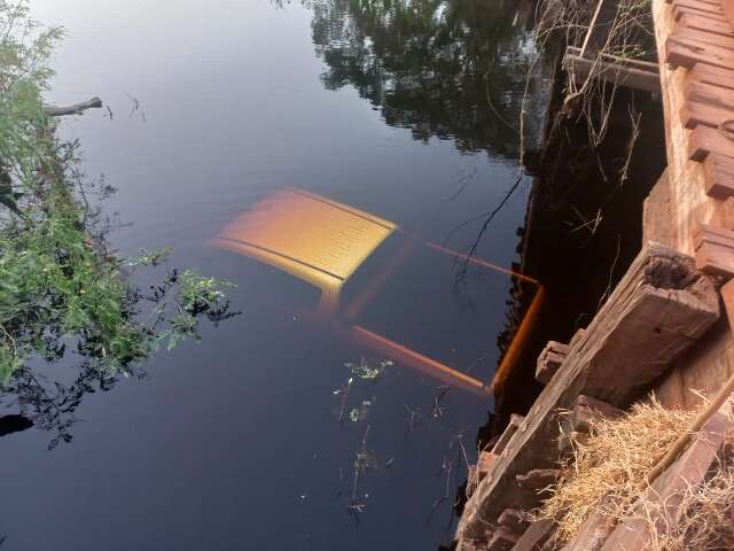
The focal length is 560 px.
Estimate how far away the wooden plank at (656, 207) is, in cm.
280.5
